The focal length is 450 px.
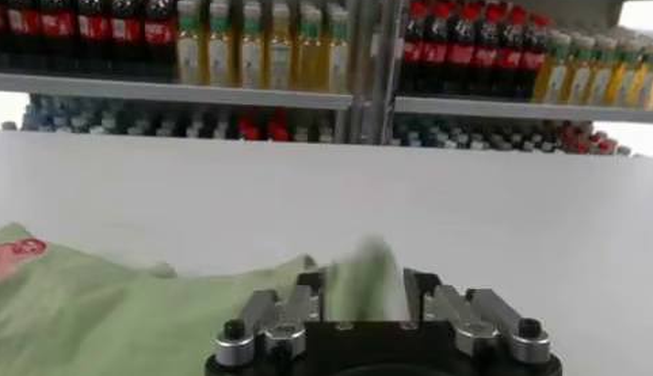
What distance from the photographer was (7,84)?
3.320 feet

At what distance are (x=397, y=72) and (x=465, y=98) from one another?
0.272 m

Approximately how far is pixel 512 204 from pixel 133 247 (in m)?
0.403

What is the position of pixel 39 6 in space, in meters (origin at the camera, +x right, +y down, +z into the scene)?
(-0.631, -0.400, 0.983)

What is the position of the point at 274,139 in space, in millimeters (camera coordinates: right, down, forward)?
(-136, -128, 1176)

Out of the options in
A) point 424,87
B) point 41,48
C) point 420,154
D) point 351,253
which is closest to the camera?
point 351,253

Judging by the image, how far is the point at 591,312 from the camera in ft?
1.179

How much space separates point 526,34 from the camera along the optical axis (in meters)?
1.165

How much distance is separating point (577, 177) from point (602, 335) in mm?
330

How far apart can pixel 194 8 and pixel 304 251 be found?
0.836 m

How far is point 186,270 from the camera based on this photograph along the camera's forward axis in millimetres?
362

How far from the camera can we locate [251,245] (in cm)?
39.9

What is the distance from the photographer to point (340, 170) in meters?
0.552

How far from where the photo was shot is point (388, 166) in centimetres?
57.8

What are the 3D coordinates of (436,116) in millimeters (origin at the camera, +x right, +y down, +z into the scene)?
(362, -235, 1445)

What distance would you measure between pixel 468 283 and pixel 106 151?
43.1 cm

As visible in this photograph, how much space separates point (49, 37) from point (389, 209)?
93.3 centimetres

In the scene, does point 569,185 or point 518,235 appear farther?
point 569,185

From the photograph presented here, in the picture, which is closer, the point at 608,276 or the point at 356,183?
the point at 608,276

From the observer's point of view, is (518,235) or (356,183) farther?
(356,183)

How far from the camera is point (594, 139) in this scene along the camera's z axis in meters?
1.357

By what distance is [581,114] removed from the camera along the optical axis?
1242mm

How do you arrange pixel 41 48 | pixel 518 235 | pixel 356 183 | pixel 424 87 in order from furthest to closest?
pixel 424 87
pixel 41 48
pixel 356 183
pixel 518 235
